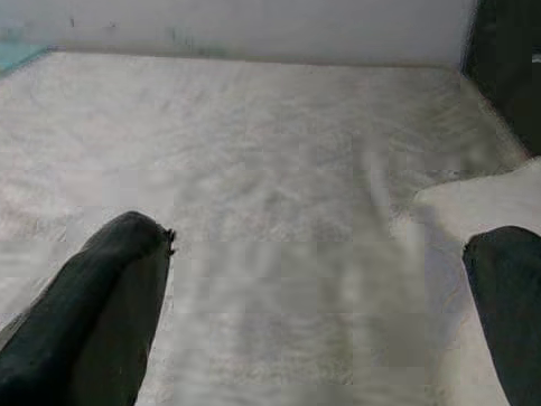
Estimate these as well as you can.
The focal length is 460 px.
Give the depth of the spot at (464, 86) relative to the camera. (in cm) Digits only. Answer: 117.6
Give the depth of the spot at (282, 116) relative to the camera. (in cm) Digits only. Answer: 101.8
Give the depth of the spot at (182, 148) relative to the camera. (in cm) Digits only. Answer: 89.5
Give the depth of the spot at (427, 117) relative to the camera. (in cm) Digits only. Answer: 102.4
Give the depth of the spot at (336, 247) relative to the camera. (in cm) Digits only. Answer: 66.1
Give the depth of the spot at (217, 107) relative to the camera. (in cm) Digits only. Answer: 105.1
